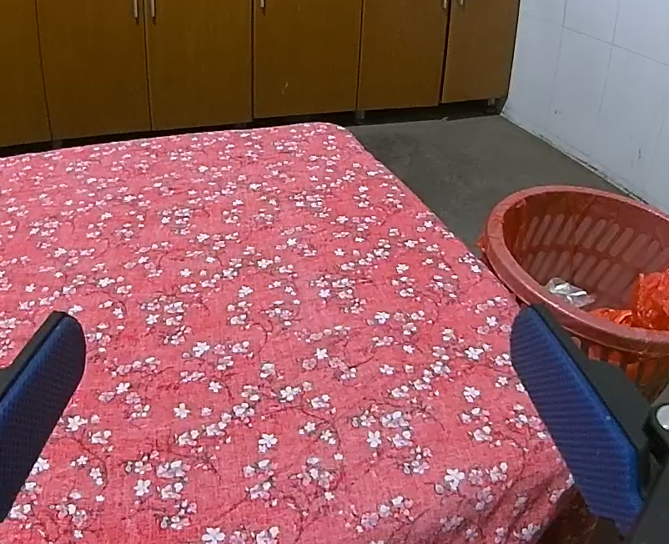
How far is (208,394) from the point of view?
306mm

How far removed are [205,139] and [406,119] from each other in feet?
5.227

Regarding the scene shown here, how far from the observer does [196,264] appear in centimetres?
41.7

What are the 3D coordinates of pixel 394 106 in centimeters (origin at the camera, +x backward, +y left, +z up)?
(-198.5, -24.9, 65.9)

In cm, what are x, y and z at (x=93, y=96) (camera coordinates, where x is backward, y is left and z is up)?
(-156.5, 83.6, 58.1)

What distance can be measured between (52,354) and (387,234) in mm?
394

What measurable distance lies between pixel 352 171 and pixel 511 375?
31.8 centimetres

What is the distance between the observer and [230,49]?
1634mm

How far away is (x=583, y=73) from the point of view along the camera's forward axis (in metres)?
1.668

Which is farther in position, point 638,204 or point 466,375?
point 638,204

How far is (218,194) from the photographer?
0.512 m

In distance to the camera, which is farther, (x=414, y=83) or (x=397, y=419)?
(x=414, y=83)

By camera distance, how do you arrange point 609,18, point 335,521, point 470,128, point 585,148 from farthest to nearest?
1. point 470,128
2. point 585,148
3. point 609,18
4. point 335,521

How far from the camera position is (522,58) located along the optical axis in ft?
6.434

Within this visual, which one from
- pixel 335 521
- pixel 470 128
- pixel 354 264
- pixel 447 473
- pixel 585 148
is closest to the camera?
pixel 335 521

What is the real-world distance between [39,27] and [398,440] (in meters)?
1.710

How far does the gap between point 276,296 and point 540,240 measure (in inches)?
13.79

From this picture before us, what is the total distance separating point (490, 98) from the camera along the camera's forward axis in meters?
2.110

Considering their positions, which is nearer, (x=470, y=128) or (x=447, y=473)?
(x=447, y=473)

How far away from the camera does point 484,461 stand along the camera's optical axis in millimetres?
276

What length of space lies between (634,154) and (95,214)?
1.709 metres

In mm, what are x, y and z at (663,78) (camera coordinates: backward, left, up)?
(-1336, -1087, 561)

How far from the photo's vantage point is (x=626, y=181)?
1606 millimetres
